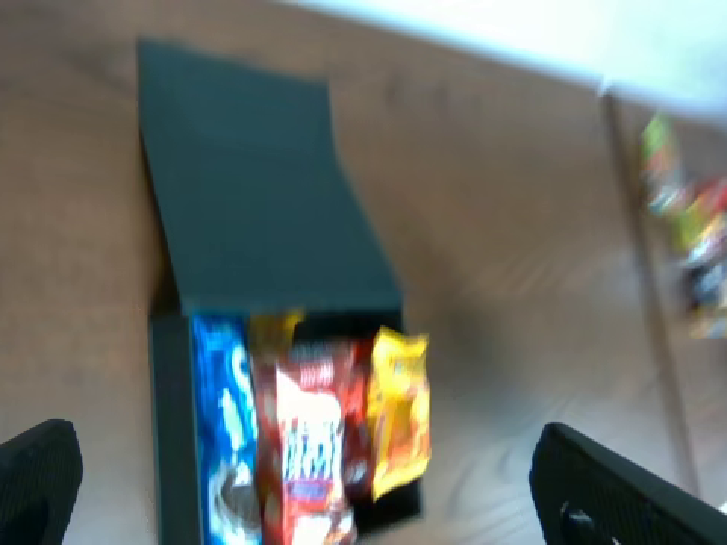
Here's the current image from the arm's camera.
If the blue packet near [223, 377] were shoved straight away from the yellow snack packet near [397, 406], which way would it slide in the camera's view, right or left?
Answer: left
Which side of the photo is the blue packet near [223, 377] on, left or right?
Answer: left
